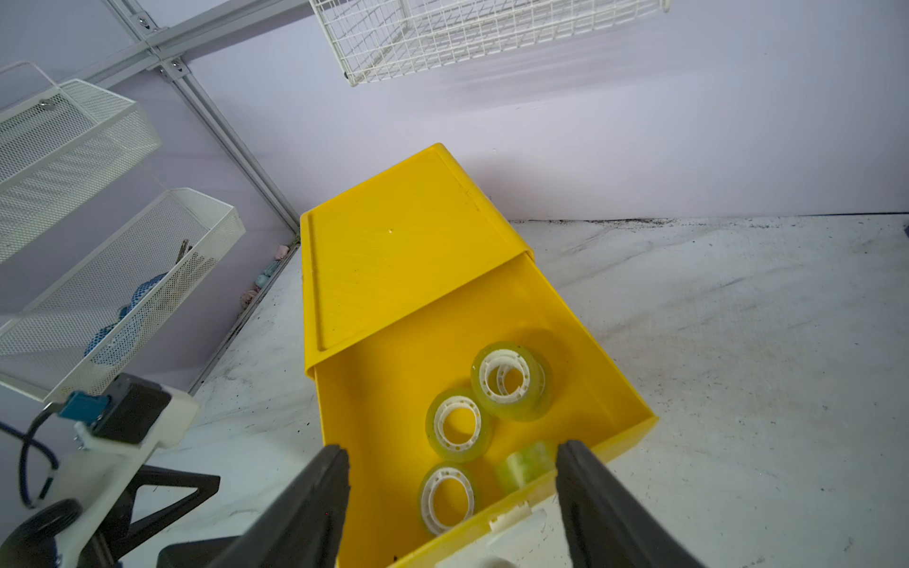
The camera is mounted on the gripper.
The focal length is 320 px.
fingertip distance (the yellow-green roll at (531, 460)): 11.2 centimeters.
